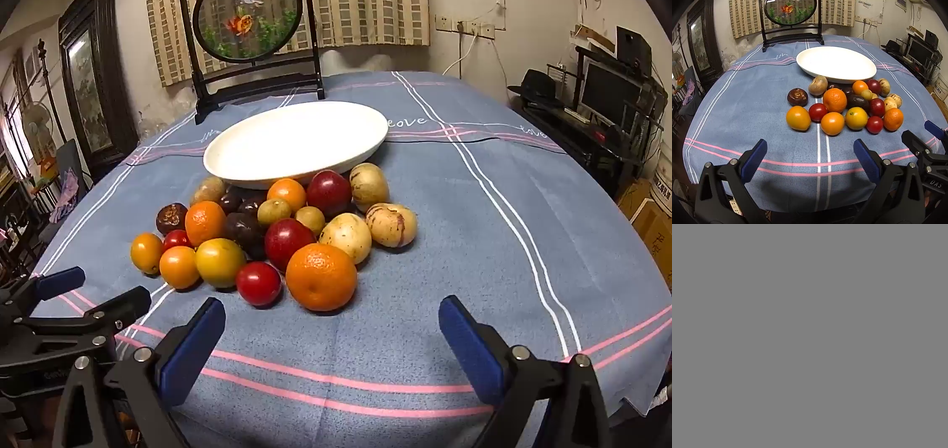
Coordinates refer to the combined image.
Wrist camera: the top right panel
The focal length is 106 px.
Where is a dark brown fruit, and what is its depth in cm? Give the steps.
Position in the image: (797, 97)
Endpoints: (787, 96), (808, 97)
Span in the image = √((808 − 787)² + (97 − 96)²) = 21 px
True span ≈ 4.1 cm
Distance from the camera = focal length × true span / span in the image = 106 × 4.1 / 21 = 20.7 cm
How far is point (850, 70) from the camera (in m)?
0.300
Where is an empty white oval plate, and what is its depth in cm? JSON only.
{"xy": [836, 63], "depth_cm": 32.8}
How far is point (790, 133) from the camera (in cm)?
17.0
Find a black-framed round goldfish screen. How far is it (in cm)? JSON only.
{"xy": [791, 21], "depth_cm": 45.2}
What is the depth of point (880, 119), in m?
0.153
